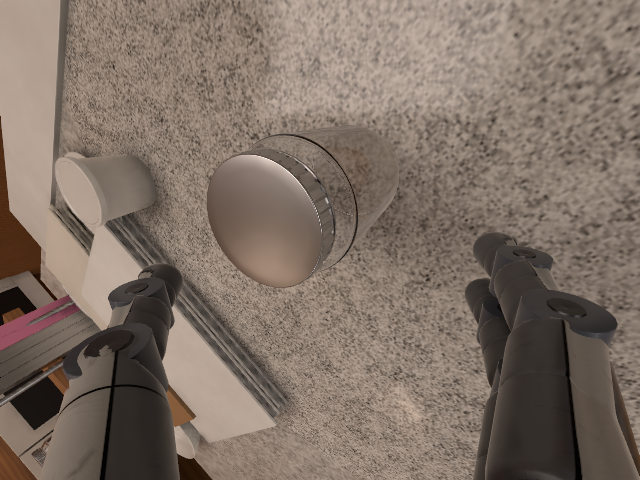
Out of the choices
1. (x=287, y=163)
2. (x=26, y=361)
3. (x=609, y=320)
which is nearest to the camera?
(x=609, y=320)

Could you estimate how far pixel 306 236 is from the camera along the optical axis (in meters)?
0.151

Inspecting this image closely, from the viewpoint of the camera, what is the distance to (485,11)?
0.655 ft

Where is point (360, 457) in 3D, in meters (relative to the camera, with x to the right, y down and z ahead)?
(0.072, 0.388, 0.489)

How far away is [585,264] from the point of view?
23.1cm

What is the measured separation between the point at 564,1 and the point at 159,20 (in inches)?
15.60

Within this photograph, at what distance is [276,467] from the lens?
2.184ft

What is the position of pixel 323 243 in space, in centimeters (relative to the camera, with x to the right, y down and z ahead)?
(0.2, 0.2, 14.9)

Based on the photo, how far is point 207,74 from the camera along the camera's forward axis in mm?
326

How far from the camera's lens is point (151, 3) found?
324mm

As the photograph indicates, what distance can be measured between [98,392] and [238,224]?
0.392 feet

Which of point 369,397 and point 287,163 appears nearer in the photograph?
point 287,163

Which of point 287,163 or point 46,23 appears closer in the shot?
point 287,163

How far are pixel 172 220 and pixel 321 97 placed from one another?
338mm

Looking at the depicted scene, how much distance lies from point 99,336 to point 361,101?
0.263 m

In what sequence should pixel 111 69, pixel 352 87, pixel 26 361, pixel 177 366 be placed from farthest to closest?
pixel 26 361
pixel 177 366
pixel 111 69
pixel 352 87

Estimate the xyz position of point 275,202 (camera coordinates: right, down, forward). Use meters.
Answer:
(-0.025, -0.021, 0.151)

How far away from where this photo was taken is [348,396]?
0.439 metres

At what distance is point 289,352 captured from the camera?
1.524ft

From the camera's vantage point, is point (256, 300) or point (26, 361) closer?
point (256, 300)

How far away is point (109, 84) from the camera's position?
41.0 cm

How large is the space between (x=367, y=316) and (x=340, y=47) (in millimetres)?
299

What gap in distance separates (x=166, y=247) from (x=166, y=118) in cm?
23.4
